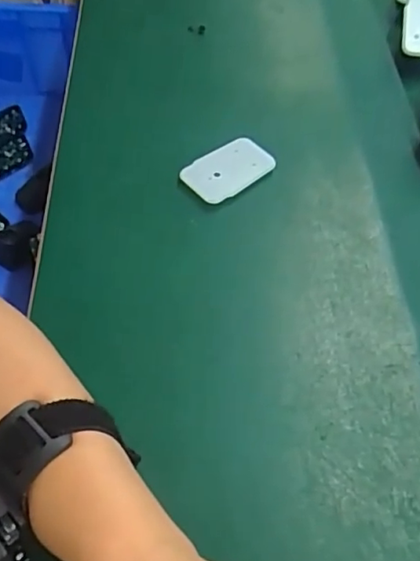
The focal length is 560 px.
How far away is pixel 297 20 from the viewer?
0.541 m

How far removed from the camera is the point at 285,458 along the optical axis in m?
0.313

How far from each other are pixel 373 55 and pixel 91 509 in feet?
1.541

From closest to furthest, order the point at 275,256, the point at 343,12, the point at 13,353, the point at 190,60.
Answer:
the point at 13,353 < the point at 275,256 < the point at 190,60 < the point at 343,12

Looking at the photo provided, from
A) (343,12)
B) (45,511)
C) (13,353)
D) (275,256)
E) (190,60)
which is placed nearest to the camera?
(45,511)

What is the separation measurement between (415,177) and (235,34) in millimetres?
222

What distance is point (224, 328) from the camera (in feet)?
1.172

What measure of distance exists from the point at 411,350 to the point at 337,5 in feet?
1.237

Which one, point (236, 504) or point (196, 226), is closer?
point (236, 504)

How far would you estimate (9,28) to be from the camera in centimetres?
77.4

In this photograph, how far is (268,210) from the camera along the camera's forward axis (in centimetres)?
41.4

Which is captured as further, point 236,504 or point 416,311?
point 416,311

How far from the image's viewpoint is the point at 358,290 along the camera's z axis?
14.97 inches

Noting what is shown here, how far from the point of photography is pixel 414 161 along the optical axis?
452 mm

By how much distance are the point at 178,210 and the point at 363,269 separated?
0.454 feet

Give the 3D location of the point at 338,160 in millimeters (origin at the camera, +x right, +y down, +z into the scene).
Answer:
(101, -94, 452)

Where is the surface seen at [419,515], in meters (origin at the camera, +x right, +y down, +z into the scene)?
(0.110, 0.124, 0.297)

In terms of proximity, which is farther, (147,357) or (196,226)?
(196,226)

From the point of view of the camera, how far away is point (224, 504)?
0.299 m

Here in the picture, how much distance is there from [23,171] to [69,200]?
366 mm

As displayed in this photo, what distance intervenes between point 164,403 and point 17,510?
0.359ft

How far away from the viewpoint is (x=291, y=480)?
0.307 meters

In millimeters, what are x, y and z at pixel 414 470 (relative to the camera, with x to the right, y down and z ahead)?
(112, 104, 309)
